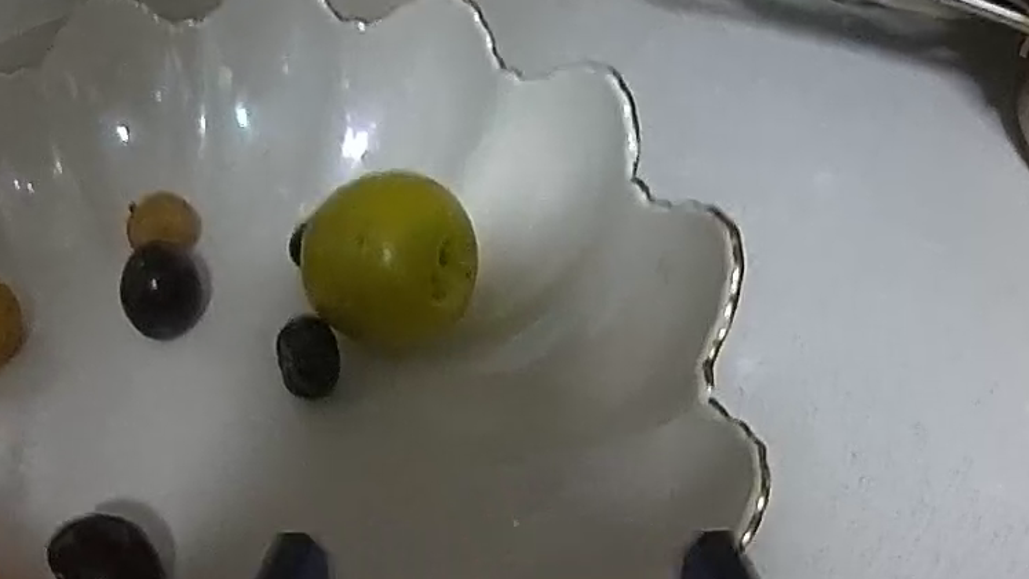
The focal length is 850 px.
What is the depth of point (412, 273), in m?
0.21
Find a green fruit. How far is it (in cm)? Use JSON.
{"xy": [389, 248], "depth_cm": 21.2}
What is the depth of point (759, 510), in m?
0.14
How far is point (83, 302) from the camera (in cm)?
24.7
